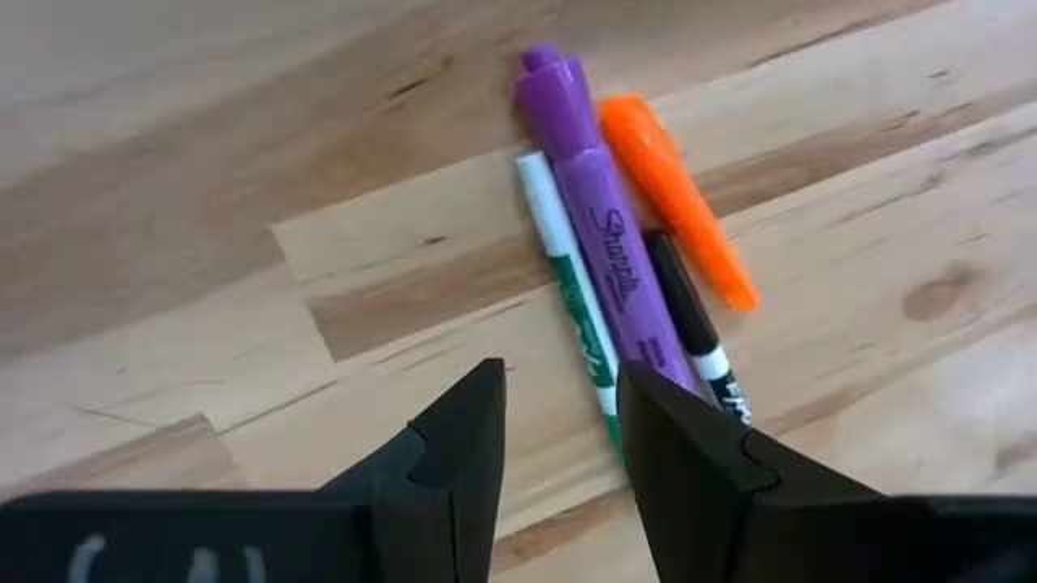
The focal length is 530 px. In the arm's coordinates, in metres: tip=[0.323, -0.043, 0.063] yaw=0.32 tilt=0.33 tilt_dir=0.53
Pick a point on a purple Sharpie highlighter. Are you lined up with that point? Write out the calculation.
Purple Sharpie highlighter: at (601, 243)
Going straight down, the gripper lands at: (493, 307)
Offset right in the picture: about 0.028 m
Offset up in the picture: about 0.021 m
Picture right, in the arm's axes = (cos(yaw), sin(yaw)) = (cos(0.32), sin(0.32)) = (0.949, 0.315)
Picture up, in the arm's axes = (-sin(yaw), cos(yaw)) = (-0.315, 0.949)
Move = offset right * picture right + offset up * picture up = 0.028 * (0.949, 0.315) + 0.021 * (-0.315, 0.949) = (0.020, 0.029) m
Goal = tip + move = (0.323, -0.043) + (0.020, 0.029) = (0.343, -0.014) m
Length of the move = sqrt(0.020^2 + 0.029^2) = 0.035 m
Lined up (within 0.02 m)? 0.035 >= 0.02, so no
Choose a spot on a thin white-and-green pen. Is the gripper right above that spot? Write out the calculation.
Thin white-and-green pen: at (571, 300)
Going straight down, the gripper lands at: (493, 307)
Offset right in the picture: about 0.023 m
Offset up in the picture: about 0.002 m
Picture right, in the arm's axes = (cos(yaw), sin(yaw)) = (cos(0.32), sin(0.32)) = (0.949, 0.315)
Picture up, in the arm's axes = (-sin(yaw), cos(yaw)) = (-0.315, 0.949)
Move = offset right * picture right + offset up * picture up = 0.023 * (0.949, 0.315) + 0.002 * (-0.315, 0.949) = (0.021, 0.009) m
Goal = tip + move = (0.323, -0.043) + (0.021, 0.009) = (0.344, -0.034) m
Length of the move = sqrt(0.021^2 + 0.009^2) = 0.023 m
Lined up (within 0.02 m)? 0.023 >= 0.02, so no
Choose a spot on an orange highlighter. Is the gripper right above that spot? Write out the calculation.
Orange highlighter: at (674, 198)
Going straight down, the gripper lands at: (493, 307)
Offset right in the picture: about 0.055 m
Offset up in the picture: about 0.032 m
Picture right, in the arm's axes = (cos(yaw), sin(yaw)) = (cos(0.32), sin(0.32)) = (0.949, 0.315)
Picture up, in the arm's axes = (-sin(yaw), cos(yaw)) = (-0.315, 0.949)
Move = offset right * picture right + offset up * picture up = 0.055 * (0.949, 0.315) + 0.032 * (-0.315, 0.949) = (0.042, 0.048) m
Goal = tip + move = (0.323, -0.043) + (0.042, 0.048) = (0.365, 0.005) m
Length of the move = sqrt(0.042^2 + 0.048^2) = 0.064 m
Lined up (within 0.02 m)? 0.064 >= 0.02, so no
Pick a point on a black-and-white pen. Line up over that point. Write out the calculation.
Black-and-white pen: at (695, 339)
Going straight down, the gripper lands at: (493, 307)
Offset right in the picture: about 0.067 m
Offset up in the picture: about -0.015 m
Picture right, in the arm's axes = (cos(yaw), sin(yaw)) = (cos(0.32), sin(0.32)) = (0.949, 0.315)
Picture up, in the arm's axes = (-sin(yaw), cos(yaw)) = (-0.315, 0.949)
Move = offset right * picture right + offset up * picture up = 0.067 * (0.949, 0.315) + (-0.015) * (-0.315, 0.949) = (0.068, 0.007) m
Goal = tip + move = (0.323, -0.043) + (0.068, 0.007) = (0.391, -0.036) m
Length of the move = sqrt(0.068^2 + 0.007^2) = 0.068 m
Lined up to begin with (within 0.02 m)? 0.068 >= 0.02, so no
